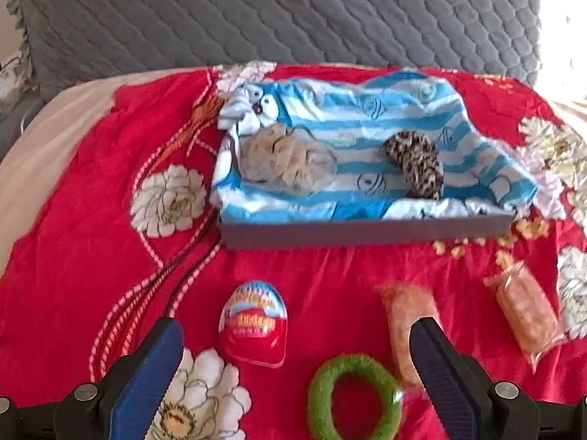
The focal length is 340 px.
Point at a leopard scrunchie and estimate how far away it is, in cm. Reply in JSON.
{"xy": [417, 164], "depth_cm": 33.1}
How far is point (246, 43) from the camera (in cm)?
60.9
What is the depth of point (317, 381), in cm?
23.0
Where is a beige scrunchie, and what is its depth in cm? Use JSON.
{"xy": [285, 157], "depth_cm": 33.3}
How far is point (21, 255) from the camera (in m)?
0.285
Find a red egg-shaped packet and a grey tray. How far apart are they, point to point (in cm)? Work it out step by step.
Red egg-shaped packet: at (254, 322), depth: about 23.7 cm
Grey tray: at (359, 232), depth: about 30.9 cm
Gap in the image plane: about 10.9 cm
Depth gap = 30.9 - 23.7 = 7.2 cm
Total distance = sqrt(gap in the image plane^2 + depth gap^2) = sqrt(10.9^2 + 7.2^2) = 13.1 cm
